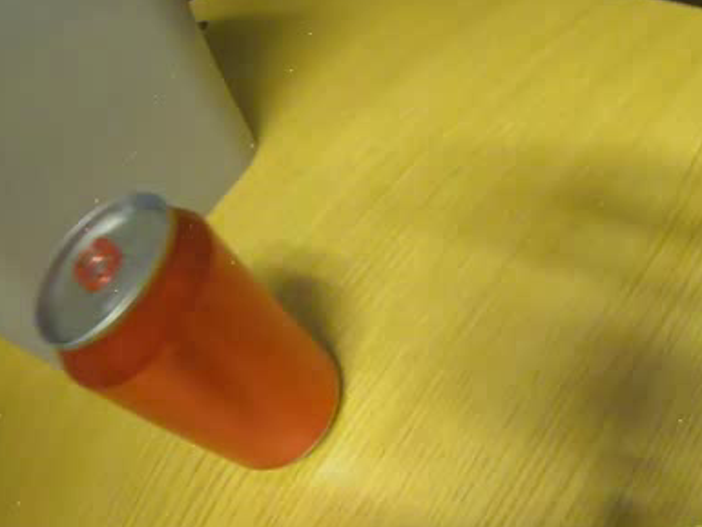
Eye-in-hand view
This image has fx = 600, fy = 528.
Say the depth of point 484,454. I need it in cm. Roughly is fine. Reply in plain English. Depth: 19 cm.
Point 192,230 vs point 137,522: is the first one farther from the camera? True or false? False.
how far away is the pop can at 194,336 from the camera in this shot
I need it in cm. Roughly is fine. Reply in plain English. I'd estimate 15 cm.
the depth at point 409,241, in cm? Roughly is fine. Reply in plain English. Looks like 26 cm.
Measure point 443,17 to the pop can at 194,336, straight line. I need it in cm. Roughly is fine. Reply in plain English. About 32 cm.
At what distance from the camera does point 443,17 appear, in cm? Roughly is fine. Reply in plain English. I'd estimate 37 cm.
Compare the depth of point 578,496 and point 520,90. Which is farther? Reply in plain English. That would be point 520,90.
